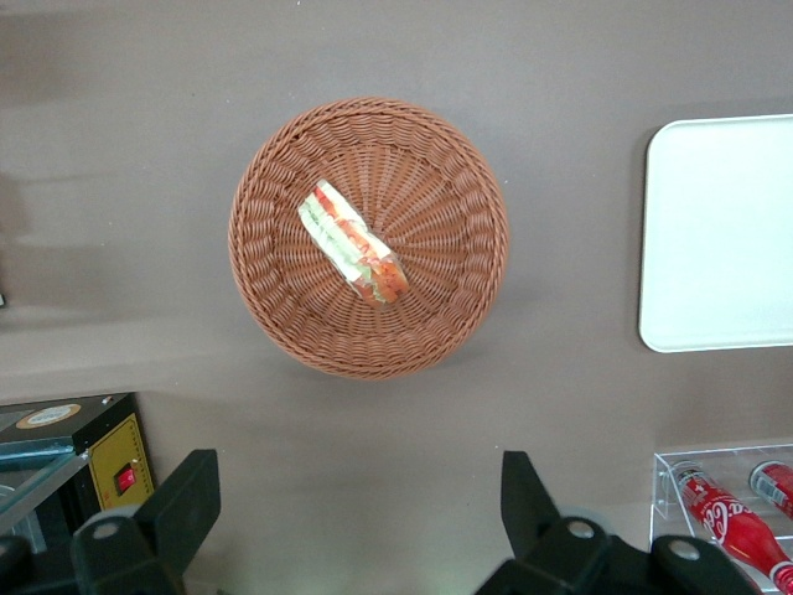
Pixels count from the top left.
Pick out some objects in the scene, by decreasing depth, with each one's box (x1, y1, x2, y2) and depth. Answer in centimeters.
- clear plastic container: [651, 444, 793, 593], 61.6 cm
- white tray: [639, 115, 793, 352], 56.5 cm
- round wicker basket: [229, 98, 508, 379], 53.6 cm
- red Coca-Cola bottle: [670, 461, 793, 595], 51.2 cm
- wrapped sandwich: [299, 180, 409, 307], 50.1 cm
- black and yellow machine: [0, 393, 155, 552], 47.3 cm

